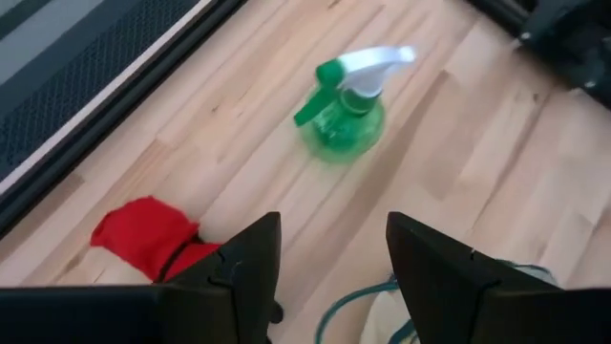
- Camera distance of the spot at 82,164? Tell me briefly.
- Estimated at 31.7 cm.
- Estimate how far from the lens the spot at 467,320 is. Tell me briefly.
- About 6.2 cm.
- Estimate the camera's range to the spot at 332,230. Tell me briefly.
- Roughly 34.3 cm from the viewpoint.
- Which is further into the scene, the spot at 35,128 or the spot at 206,272? Tell me briefly.
- Probably the spot at 35,128.
- Which object, the spot at 267,247 or the spot at 221,280, has more distance to the camera? Tell me briefly.
- That's the spot at 267,247.
- If you measured straight from the spot at 332,230 to the spot at 221,280 with a ruler, what would you get? Tell me briefly.
- approx 28.7 cm
- Give an estimate of the distance between the spot at 467,320 and the spot at 267,247. Tell me briefly.
- 5.0 cm or so.
